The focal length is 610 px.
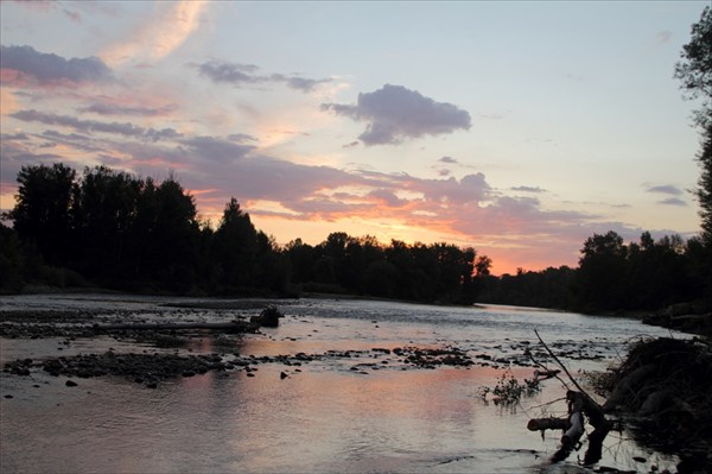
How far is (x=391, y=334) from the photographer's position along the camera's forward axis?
4256 centimetres

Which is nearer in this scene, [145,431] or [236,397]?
[145,431]

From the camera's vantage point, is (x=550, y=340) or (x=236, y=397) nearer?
(x=236, y=397)

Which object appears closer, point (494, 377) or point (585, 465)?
point (585, 465)

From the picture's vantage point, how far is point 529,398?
58.6 ft

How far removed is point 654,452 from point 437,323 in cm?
5183

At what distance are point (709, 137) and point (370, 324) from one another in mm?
28936

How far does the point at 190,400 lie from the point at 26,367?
20.1ft

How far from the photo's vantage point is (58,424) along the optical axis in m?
11.6

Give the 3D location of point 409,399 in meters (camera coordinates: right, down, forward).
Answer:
(1.48, 4.44, 16.62)

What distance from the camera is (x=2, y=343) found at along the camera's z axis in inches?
901

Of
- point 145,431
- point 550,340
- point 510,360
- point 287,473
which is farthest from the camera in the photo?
point 550,340

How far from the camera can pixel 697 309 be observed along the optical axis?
71.6 meters

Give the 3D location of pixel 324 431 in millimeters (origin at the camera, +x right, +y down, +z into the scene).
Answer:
(-645, 3992, 12477)

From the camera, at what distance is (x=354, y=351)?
94.4 feet

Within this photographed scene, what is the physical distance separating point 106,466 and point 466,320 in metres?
70.7

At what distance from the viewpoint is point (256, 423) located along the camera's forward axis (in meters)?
12.8

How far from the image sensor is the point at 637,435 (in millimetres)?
12961

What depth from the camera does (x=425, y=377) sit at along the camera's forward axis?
21.2 meters

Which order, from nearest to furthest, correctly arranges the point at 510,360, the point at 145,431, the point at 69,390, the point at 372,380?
the point at 145,431 → the point at 69,390 → the point at 372,380 → the point at 510,360

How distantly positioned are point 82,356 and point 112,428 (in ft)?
31.1

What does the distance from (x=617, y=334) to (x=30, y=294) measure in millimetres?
66066

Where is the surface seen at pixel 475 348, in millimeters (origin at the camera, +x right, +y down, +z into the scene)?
(6789, 6350, 34625)
